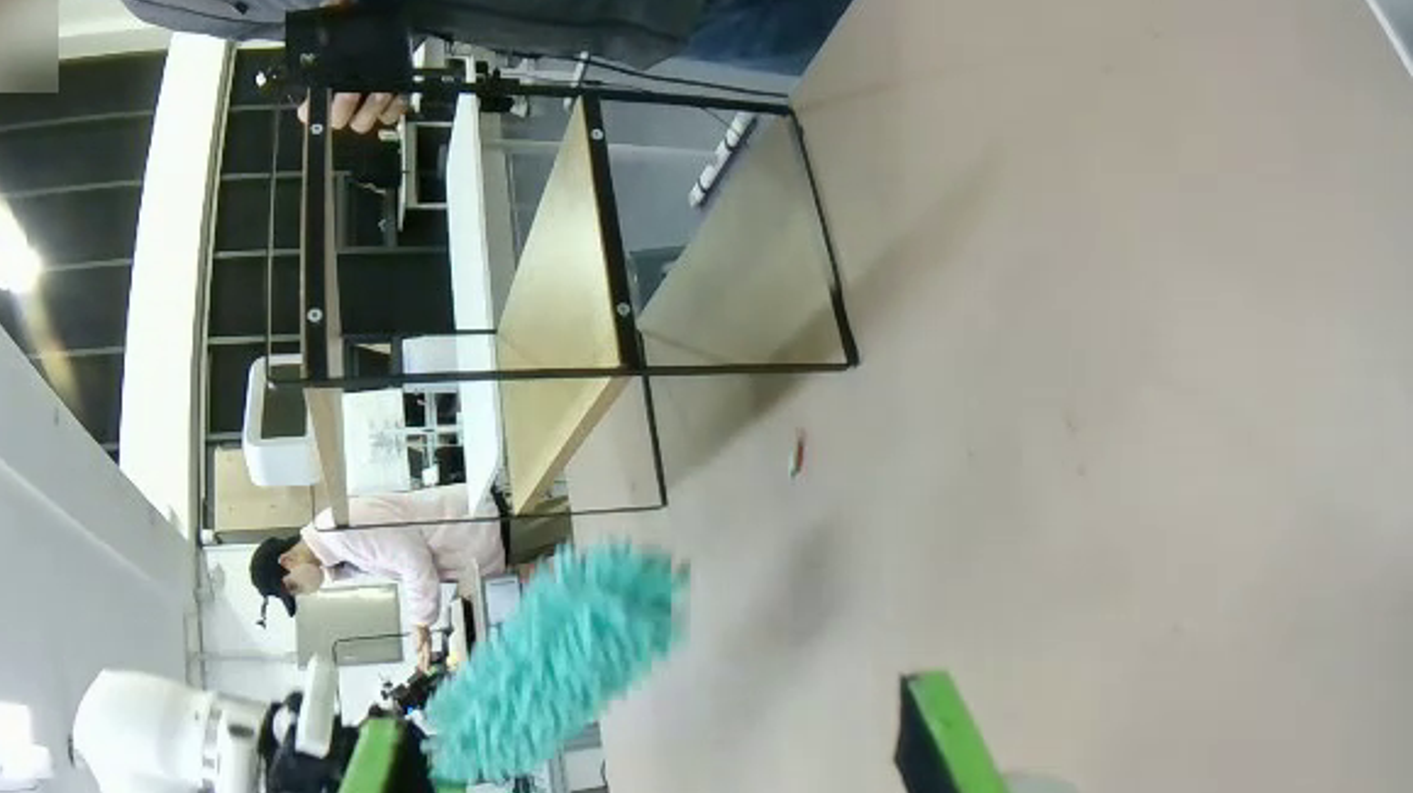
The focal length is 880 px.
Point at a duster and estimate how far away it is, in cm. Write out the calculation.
Location: (560, 657)
Edge pixels: (505, 617), (602, 714)
Size in the image = √((602 - 505)² + (714 - 617)²) = 137 px
Physical size ≈ 10.1 cm
Depth = focal length × physical size / size in the image = 880 × 10.1 / 137 = 64.9 cm
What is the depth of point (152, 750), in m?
0.626
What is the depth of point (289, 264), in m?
5.715
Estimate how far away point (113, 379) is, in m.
5.035
